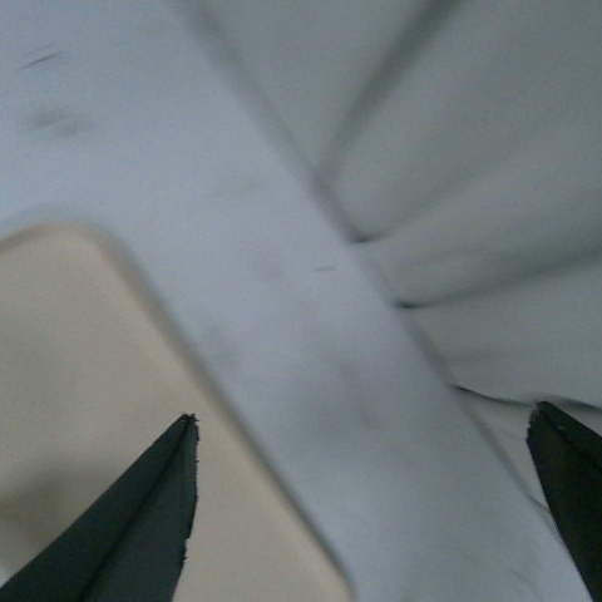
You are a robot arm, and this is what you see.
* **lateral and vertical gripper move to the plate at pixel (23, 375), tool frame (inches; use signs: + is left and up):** +5.9, -3.4
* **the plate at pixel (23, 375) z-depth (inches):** 9.9
